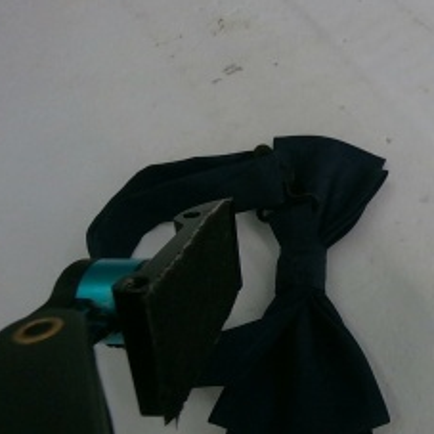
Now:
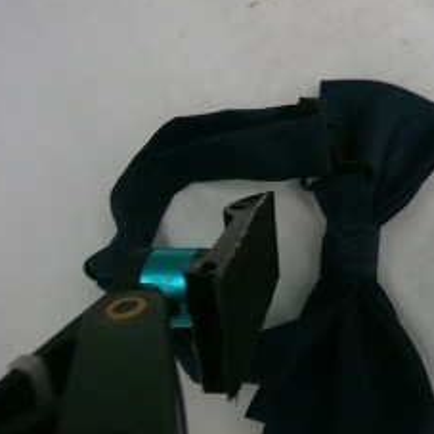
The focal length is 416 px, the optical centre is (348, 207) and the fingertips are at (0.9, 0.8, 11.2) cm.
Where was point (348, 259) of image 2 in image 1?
[299, 274]
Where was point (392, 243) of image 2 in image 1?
[338, 266]
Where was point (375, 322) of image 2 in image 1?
[325, 326]
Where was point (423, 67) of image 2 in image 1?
[358, 126]
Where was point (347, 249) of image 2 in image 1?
[298, 265]
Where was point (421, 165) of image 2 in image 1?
[359, 197]
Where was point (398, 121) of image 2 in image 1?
[339, 165]
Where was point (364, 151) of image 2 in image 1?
[310, 189]
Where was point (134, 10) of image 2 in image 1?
[113, 86]
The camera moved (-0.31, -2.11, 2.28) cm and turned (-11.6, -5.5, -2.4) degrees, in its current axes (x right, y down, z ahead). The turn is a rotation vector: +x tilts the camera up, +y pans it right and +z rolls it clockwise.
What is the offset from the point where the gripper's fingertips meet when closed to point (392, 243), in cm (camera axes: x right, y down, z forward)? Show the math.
Same point in image 1: (338, 266)
Lens distortion: small
Without the rotation = (338, 266) rotated by (11.6, 5.5, 2.4) degrees = (377, 182)
Shift in y = 182 - 243 = -61 px
Pixels from centre = 182 - 207 = -25 px
Depth = (focal length × move down - pixels from centre × move ahead) / shift = (416 × (-2.11) - (-25) × 2.28) / (-61) = (-877.76 - (-57)) / (-61) = -820.76 / (-61) = 13.5 cm
Right of the camera = (x - centre x) × depth / focal length = (392 - 348) × 13.5 / 416 = 1.4 cm
Down from the camera = (y - centre y) × depth / focal length = (243 - 207) × 13.5 / 416 = 1.2 cm
From the fingertips = (right, down, depth) - fingertips = (1.4, 1.2, 13.5) - (0.9, 0.8, 11.2) = (0.5, 0.4, 2.3) cm
Is that point where the fingertips would close? no
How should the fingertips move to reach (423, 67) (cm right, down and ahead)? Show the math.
Same point in image 1: (358, 126)
Lens distortion: small
Without the rotation = (358, 126) rotated by (11.6, 5.5, 2.4) degrees = (406, 34)
Shift in y = 34 - 67 = -33 px
Pixels from centre = 34 - 207 = -173 px
Depth = (focal length × move down - pixels from centre × move ahead) / shift = (416 × (-2.11) - (-173) × 2.28) / (-33) = (-877.76 - (-394.44)) / (-33) = -483.32 / (-33) = 14.6 cm
Right of the camera = (x - centre x) × depth / focal length = (423 - 348) × 14.6 / 416 = 2.6 cm
Down from the camera = (y - centre y) × depth / focal length = (67 - 207) × 14.6 / 416 = -4.9 cm
From the fingertips = (right, down, depth) - fingertips = (2.6, -4.9, 14.6) - (0.9, 0.8, 11.2) = (1.7, -5.7, 3.4) cm
Is that point where the fingertips would close? no
